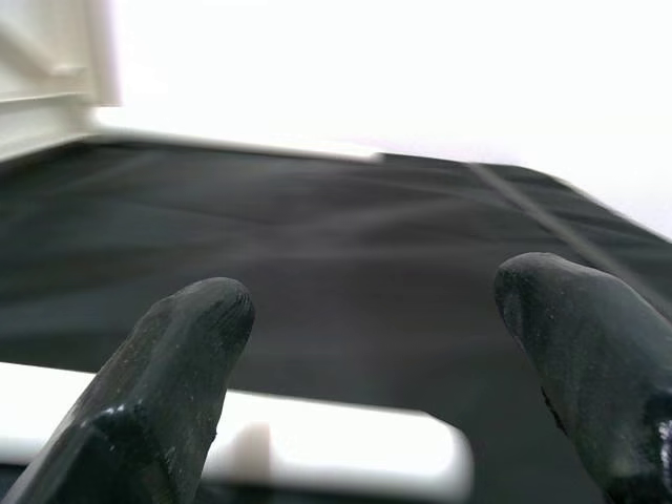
Input: camera-to-spot at (37, 35) minus camera-to-spot at (396, 244) (cm)?
Output: 10.0 cm more distance.
Input: How far does the camera sit from the spot at (259, 229) (cm)?
Output: Around 35.0 cm.
Input: How far is it from the spot at (207, 377) over to the spot at (547, 392) (cm)?
Output: approx 6.5 cm
Input: Please tell me the depth of the spot at (159, 327) as seen from the camera. (Unit: cm)
Output: About 7.2 cm.
